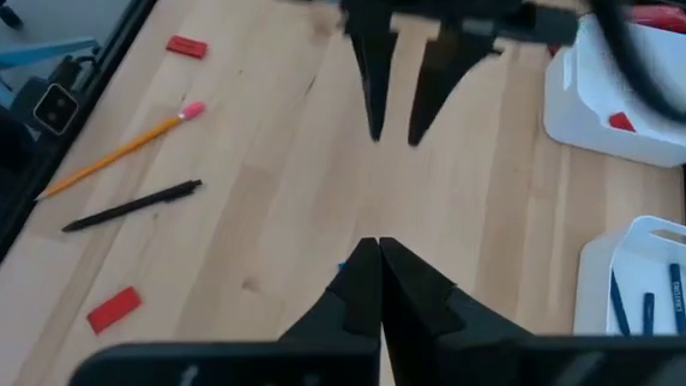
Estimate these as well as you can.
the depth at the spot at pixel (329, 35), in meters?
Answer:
0.515
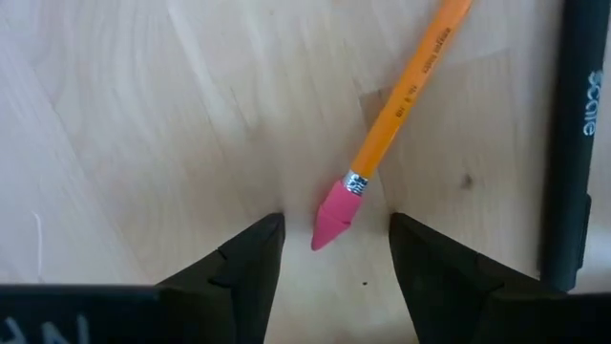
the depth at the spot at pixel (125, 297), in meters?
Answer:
0.035
